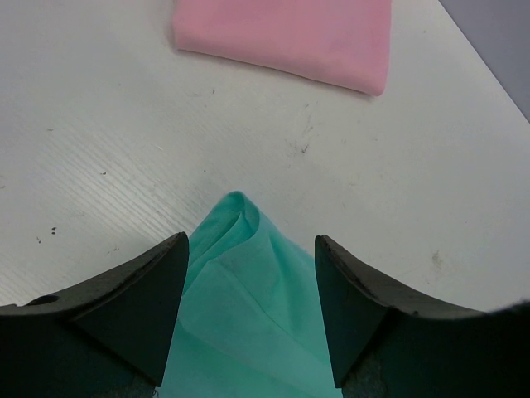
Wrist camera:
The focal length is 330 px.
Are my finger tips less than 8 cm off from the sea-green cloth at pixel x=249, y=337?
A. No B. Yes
A.
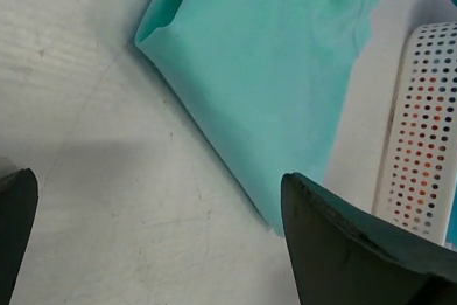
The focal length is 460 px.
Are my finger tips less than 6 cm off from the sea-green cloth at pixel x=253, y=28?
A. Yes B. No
B.
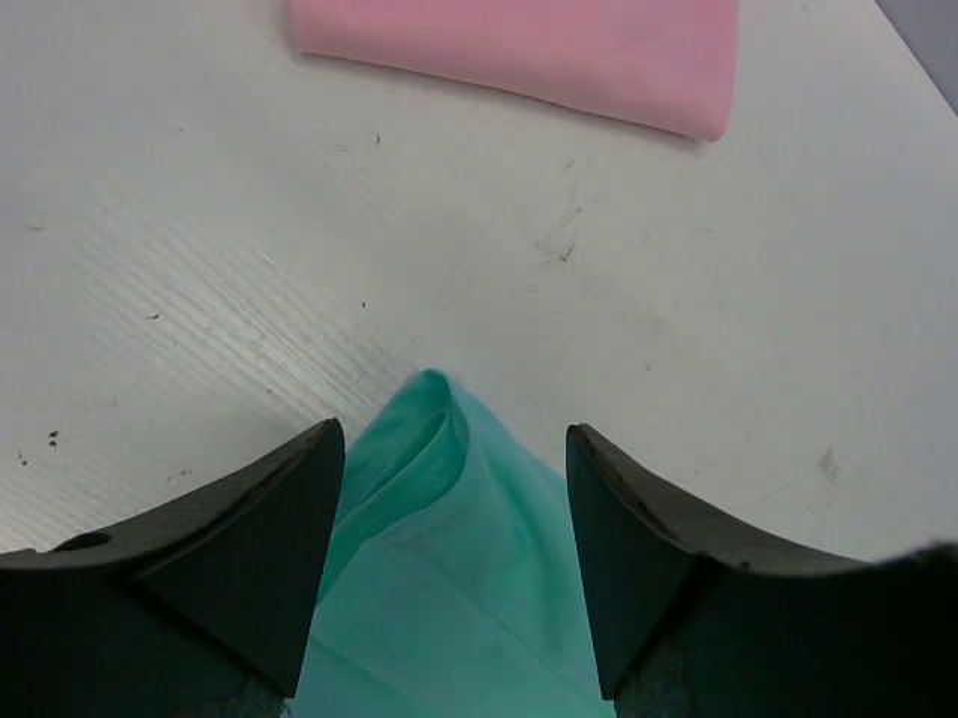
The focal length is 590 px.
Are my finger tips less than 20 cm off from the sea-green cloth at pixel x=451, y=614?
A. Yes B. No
A.
